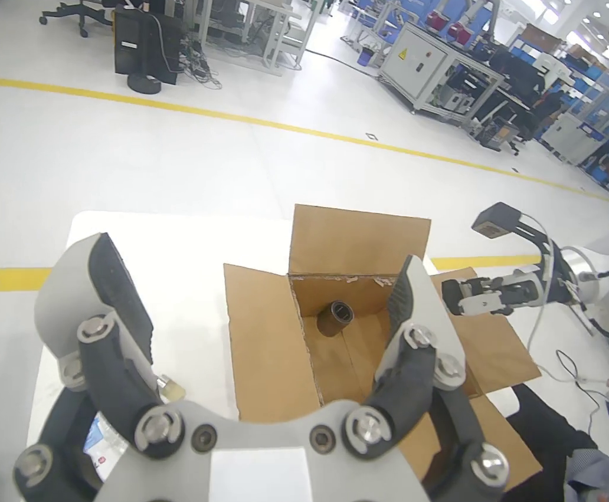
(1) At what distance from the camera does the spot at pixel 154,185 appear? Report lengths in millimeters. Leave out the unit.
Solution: 1470
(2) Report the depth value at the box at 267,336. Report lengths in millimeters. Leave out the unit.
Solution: 367
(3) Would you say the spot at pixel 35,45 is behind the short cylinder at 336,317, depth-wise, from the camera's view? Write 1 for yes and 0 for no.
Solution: 1
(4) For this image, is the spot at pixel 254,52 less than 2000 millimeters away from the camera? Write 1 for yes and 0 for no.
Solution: 0
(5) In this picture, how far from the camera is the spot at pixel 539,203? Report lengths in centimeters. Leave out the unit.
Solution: 403.4
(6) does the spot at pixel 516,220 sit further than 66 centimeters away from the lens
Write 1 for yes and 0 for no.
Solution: 0
